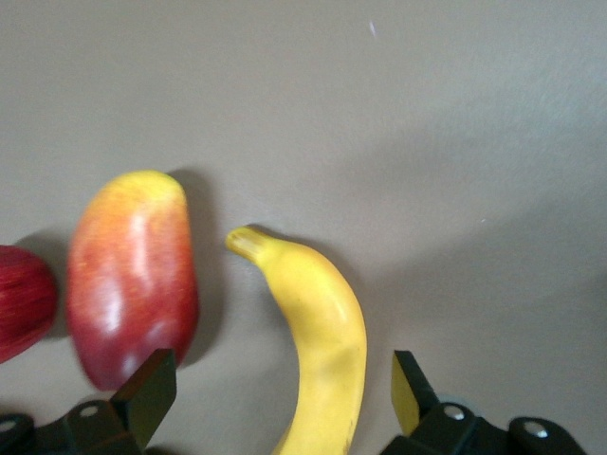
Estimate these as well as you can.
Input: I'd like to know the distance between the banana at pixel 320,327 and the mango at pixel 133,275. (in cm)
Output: Close to 9.4 cm.
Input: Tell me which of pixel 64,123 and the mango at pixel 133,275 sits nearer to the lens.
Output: That would be the mango at pixel 133,275.
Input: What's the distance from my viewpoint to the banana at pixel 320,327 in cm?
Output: Estimated at 18.3 cm.
